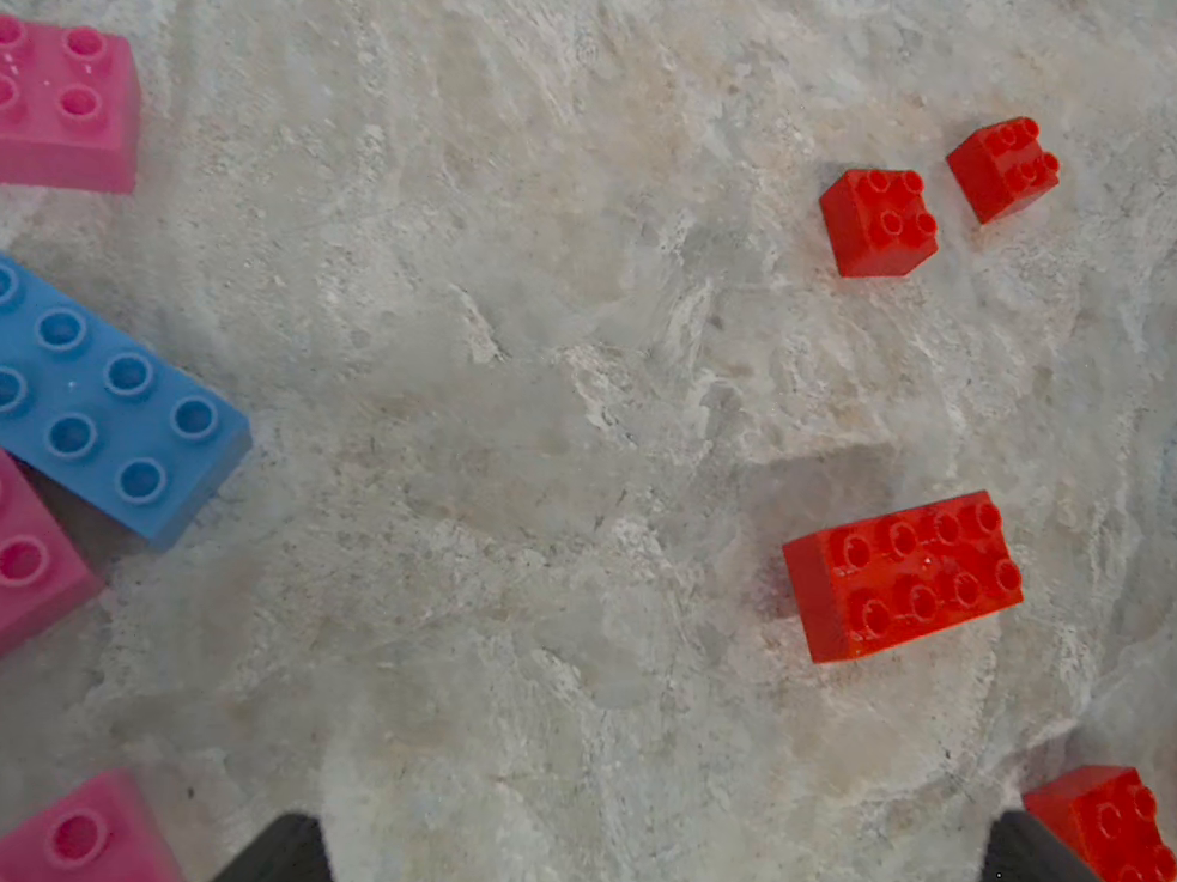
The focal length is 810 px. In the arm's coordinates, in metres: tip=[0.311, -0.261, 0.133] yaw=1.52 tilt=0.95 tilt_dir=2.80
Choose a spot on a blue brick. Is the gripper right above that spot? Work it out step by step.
Blue brick: at (8, 356)
Where the gripper would land: (477, 805)
Error right in the image: about -0.111 m
Error up in the image: about 0.082 m
Image right, in the arm's axes = (cos(yaw), sin(yaw)) = (cos(1.52), sin(1.52)) = (0.051, 0.999)
Image up, in the arm's axes = (-sin(yaw), cos(yaw)) = (-0.999, 0.051)
Move = error right * image right + error up * image up = -0.111 * (0.051, 0.999) + 0.082 * (-0.999, 0.051) = (-0.088, -0.107) m
Target = tip + move = (0.311, -0.261) + (-0.088, -0.107) = (0.223, -0.368) m
Distance to move = sqrt((-0.088)^2 + (-0.107)^2) = 0.139 m
Lined up (within 0.02 m)? 0.139 >= 0.02, so no
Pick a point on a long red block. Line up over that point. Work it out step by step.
Long red block: at (903, 575)
Where the gripper would land: (477, 805)
Error right in the image: about 0.103 m
Error up in the image: about 0.052 m
Image right, in the arm's axes = (cos(yaw), sin(yaw)) = (cos(1.52), sin(1.52)) = (0.051, 0.999)
Image up, in the arm's axes = (-sin(yaw), cos(yaw)) = (-0.999, 0.051)
Move = error right * image right + error up * image up = 0.103 * (0.051, 0.999) + 0.052 * (-0.999, 0.051) = (-0.047, 0.106) m
Target = tip + move = (0.311, -0.261) + (-0.047, 0.106) = (0.264, -0.155) m
Distance to move = sqrt((-0.047)^2 + 0.106^2) = 0.116 m
Already lined up (within 0.02 m)? 0.116 >= 0.02, so no
